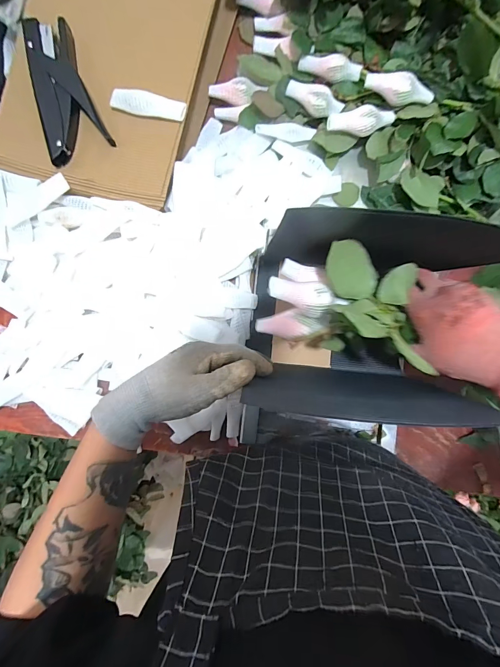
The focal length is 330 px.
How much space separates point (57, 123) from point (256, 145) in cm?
24.0

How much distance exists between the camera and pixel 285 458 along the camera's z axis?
27.3cm

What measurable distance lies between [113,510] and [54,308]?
27.2cm

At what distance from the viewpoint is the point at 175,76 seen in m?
0.48

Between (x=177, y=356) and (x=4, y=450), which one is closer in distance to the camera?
(x=177, y=356)

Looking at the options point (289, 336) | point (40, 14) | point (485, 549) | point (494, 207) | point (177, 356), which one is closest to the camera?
point (485, 549)

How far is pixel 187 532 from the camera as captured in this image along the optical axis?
20.9cm

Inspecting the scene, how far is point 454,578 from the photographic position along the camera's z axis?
17.6 cm

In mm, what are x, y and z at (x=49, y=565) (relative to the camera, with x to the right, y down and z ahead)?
(-160, 186, 265)

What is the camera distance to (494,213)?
1.478 ft

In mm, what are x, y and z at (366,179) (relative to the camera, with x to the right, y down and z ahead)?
(166, -218, 470)

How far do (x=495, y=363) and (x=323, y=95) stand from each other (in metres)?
0.39

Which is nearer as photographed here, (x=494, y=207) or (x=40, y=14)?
(x=40, y=14)

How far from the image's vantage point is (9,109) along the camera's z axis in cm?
38.0

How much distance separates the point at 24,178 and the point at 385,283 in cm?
43.2

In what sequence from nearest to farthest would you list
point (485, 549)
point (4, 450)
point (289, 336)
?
point (485, 549), point (289, 336), point (4, 450)

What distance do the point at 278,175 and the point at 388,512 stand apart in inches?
15.91

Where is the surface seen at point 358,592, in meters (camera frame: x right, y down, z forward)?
(0.054, 0.128, 0.163)

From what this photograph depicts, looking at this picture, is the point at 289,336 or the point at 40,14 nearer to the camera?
the point at 289,336

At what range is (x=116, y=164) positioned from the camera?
1.320ft

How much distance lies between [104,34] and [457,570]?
0.64 metres

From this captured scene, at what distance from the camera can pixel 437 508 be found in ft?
0.78

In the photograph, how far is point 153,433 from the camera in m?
0.47
